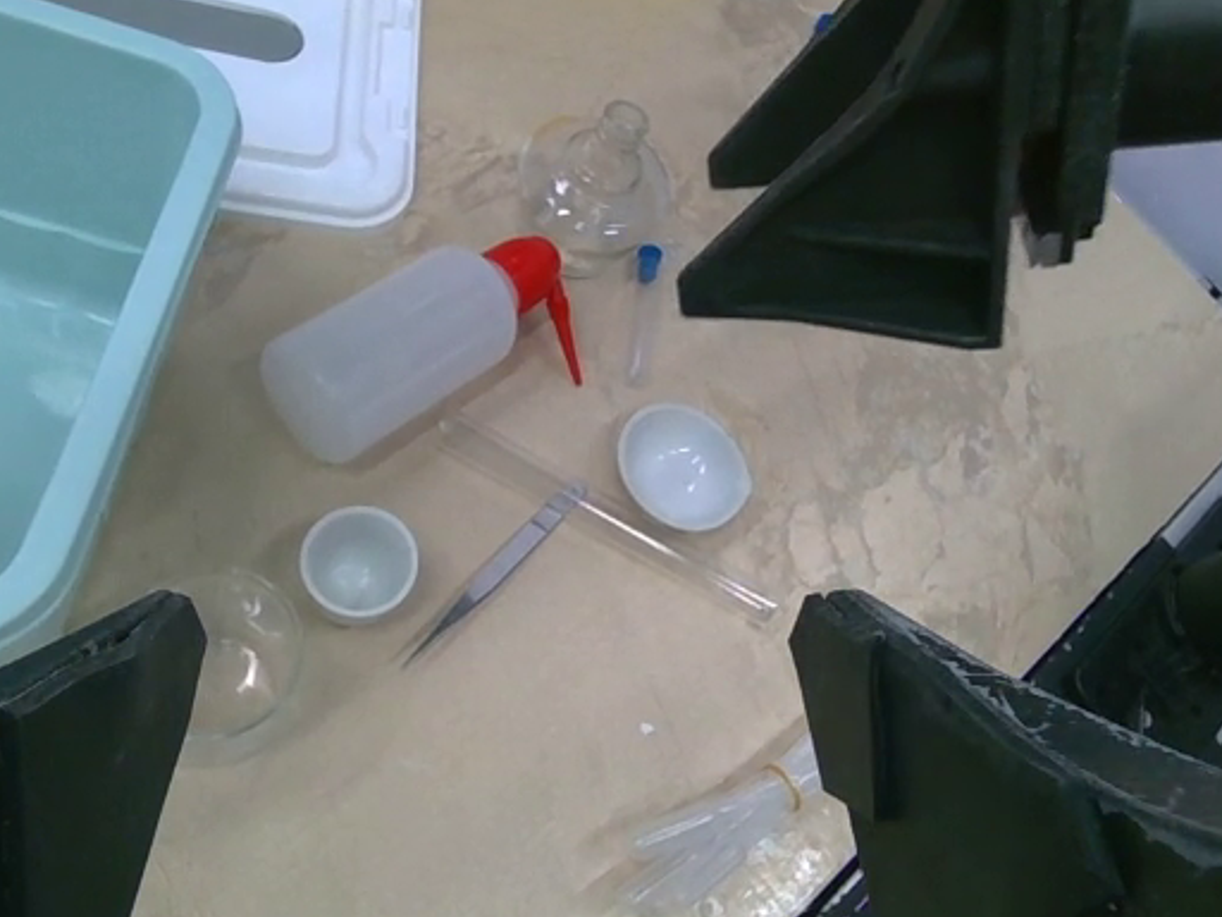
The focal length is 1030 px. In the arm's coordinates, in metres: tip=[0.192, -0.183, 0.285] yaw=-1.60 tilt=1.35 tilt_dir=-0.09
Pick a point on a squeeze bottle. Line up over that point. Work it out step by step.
Squeeze bottle: at (385, 354)
Where the gripper would land: (342, 863)
Offset right in the picture: about -0.007 m, ignoring height (the point only appears right of the landing spot because of the viewpoint)
Offset up in the picture: about 0.190 m
Picture right, in the arm's axes = (cos(yaw), sin(yaw)) = (cos(-1.60), sin(-1.60)) = (-0.029, -1.000)
Picture up, in the arm's axes = (-sin(yaw), cos(yaw)) = (1.000, -0.029)
Move = offset right * picture right + offset up * picture up = -0.007 * (-0.029, -1.000) + 0.190 * (1.000, -0.029) = (0.190, 0.001) m
Goal = tip + move = (0.192, -0.183) + (0.190, 0.001) = (0.382, -0.182) m
Distance to move = sqrt(0.190^2 + 0.001^2) = 0.190 m
Lined up to begin with (within 0.02 m)? 0.190 >= 0.02, so no
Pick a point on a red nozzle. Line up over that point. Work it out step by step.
Red nozzle: at (526, 254)
Where the gripper would land: (342, 863)
Offset right in the picture: about 0.053 m
Offset up in the picture: about 0.261 m
Picture right, in the arm's axes = (cos(yaw), sin(yaw)) = (cos(-1.60), sin(-1.60)) = (-0.029, -1.000)
Picture up, in the arm's axes = (-sin(yaw), cos(yaw)) = (1.000, -0.029)
Move = offset right * picture right + offset up * picture up = 0.053 * (-0.029, -1.000) + 0.261 * (1.000, -0.029) = (0.259, -0.061) m
Goal = tip + move = (0.192, -0.183) + (0.259, -0.061) = (0.451, -0.244) m
Distance to move = sqrt(0.259^2 + (-0.061)^2) = 0.266 m
Lined up to begin with (within 0.02 m)? 0.266 >= 0.02, so no
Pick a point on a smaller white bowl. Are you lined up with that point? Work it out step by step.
Smaller white bowl: at (681, 462)
Where the gripper would land: (342, 863)
Offset right in the picture: about 0.138 m
Offset up in the picture: about 0.180 m
Picture right, in the arm's axes = (cos(yaw), sin(yaw)) = (cos(-1.60), sin(-1.60)) = (-0.029, -1.000)
Picture up, in the arm's axes = (-sin(yaw), cos(yaw)) = (1.000, -0.029)
Move = offset right * picture right + offset up * picture up = 0.138 * (-0.029, -1.000) + 0.180 * (1.000, -0.029) = (0.176, -0.143) m
Goal = tip + move = (0.192, -0.183) + (0.176, -0.143) = (0.368, -0.326) m
Distance to move = sqrt(0.176^2 + (-0.143)^2) = 0.227 m
Lined up (within 0.02 m)? 0.227 >= 0.02, so no
